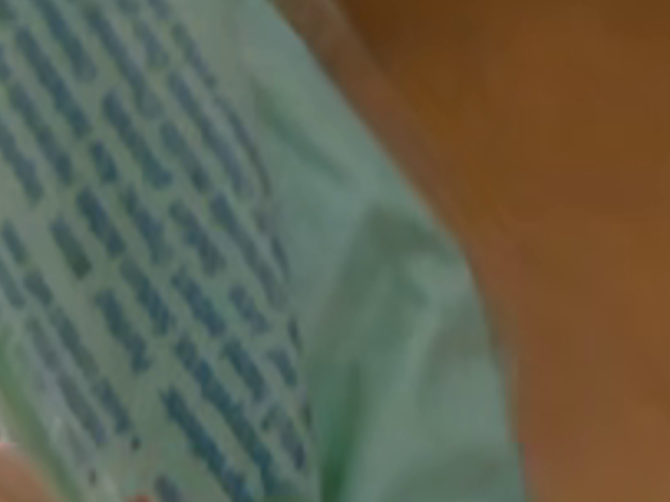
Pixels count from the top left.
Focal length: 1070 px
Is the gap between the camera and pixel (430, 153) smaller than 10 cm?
No.
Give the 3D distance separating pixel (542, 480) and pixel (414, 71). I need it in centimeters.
Approx. 8.1 cm.
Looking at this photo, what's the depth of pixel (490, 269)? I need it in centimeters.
Approx. 20.4 cm.
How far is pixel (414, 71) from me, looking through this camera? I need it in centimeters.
Approx. 21.0 cm.
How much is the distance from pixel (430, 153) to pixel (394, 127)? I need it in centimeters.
Approx. 0.9 cm.
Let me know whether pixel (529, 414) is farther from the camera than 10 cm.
Yes.
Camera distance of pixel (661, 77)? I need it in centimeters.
Approx. 20.0 cm.
